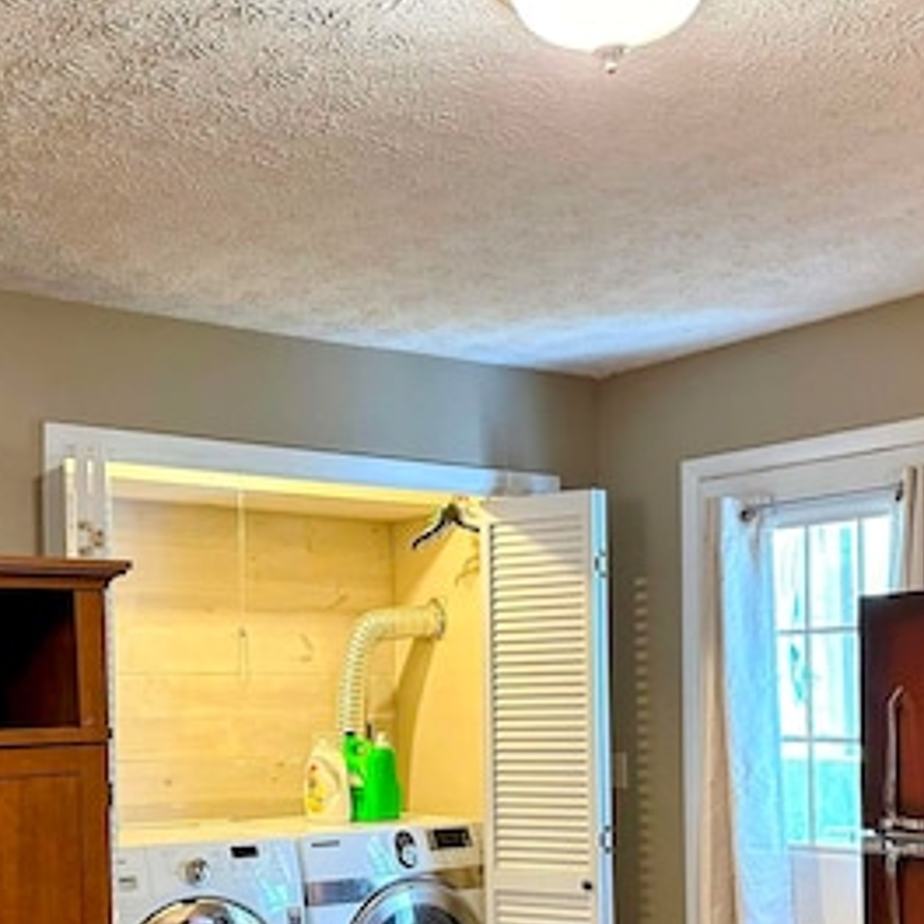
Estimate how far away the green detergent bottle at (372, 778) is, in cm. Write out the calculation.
Edges: (369, 734), (378, 822)
True size ≈ 27.4 cm
Size in the image = √((378 - 369)² + (822 - 734)²) = 88 px
Focal length ≈ 1570 px
Depth = focal length · true size / size in the image = 1570 · 27.4 / 88 = 488.8 cm
